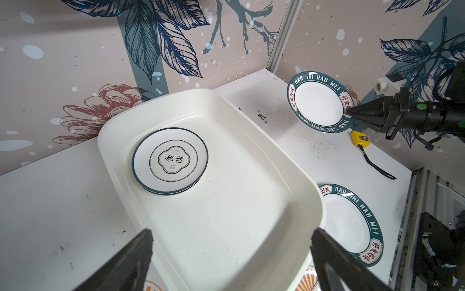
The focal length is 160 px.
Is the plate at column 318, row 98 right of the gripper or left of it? right
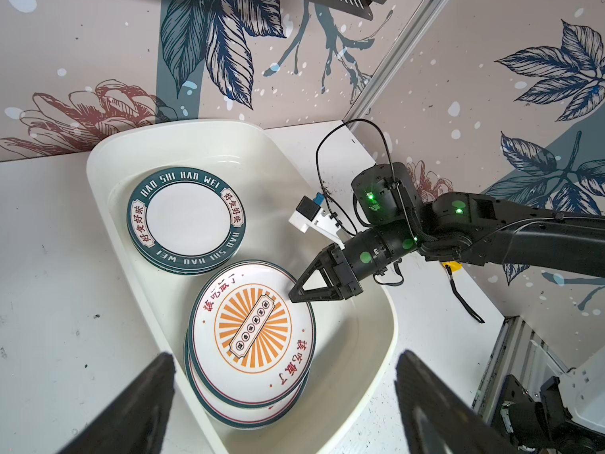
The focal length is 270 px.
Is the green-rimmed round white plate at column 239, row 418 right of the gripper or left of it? left
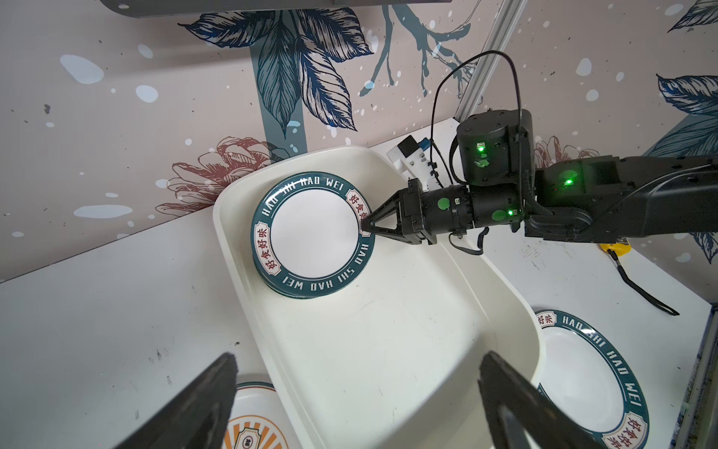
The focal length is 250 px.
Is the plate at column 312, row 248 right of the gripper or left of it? left
